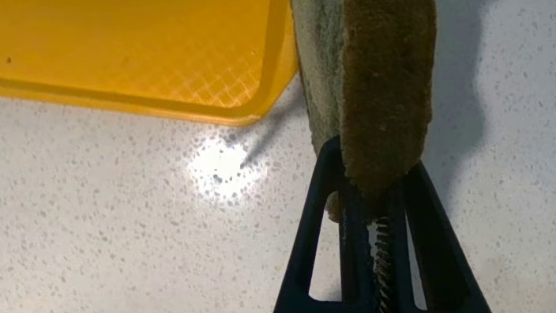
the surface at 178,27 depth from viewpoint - 14.7 inches
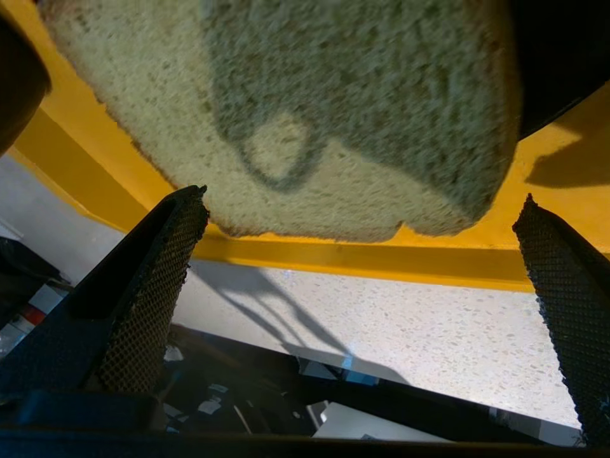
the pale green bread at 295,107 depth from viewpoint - 4.3 inches
